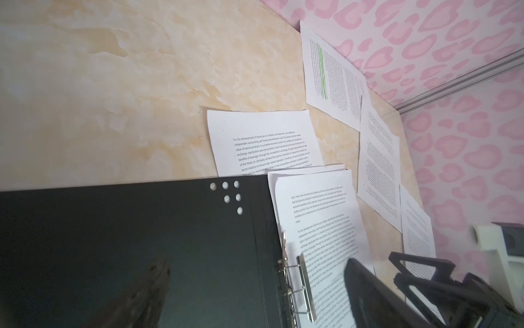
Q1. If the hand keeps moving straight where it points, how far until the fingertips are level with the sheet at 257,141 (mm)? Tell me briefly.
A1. 184 mm forward.

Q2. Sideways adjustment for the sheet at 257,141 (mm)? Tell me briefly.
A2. 6 mm right or so.

